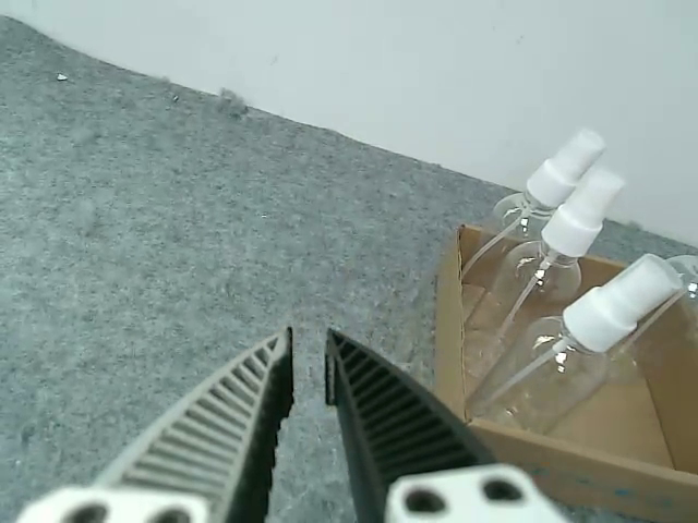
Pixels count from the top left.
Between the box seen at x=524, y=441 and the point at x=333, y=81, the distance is 41 centimetres.
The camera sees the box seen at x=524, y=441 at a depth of 30 centimetres.
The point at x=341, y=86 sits 55 centimetres from the camera.
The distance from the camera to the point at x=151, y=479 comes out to 9 centimetres.
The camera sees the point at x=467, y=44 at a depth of 50 centimetres.
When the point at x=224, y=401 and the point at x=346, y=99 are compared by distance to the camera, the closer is the point at x=224, y=401.
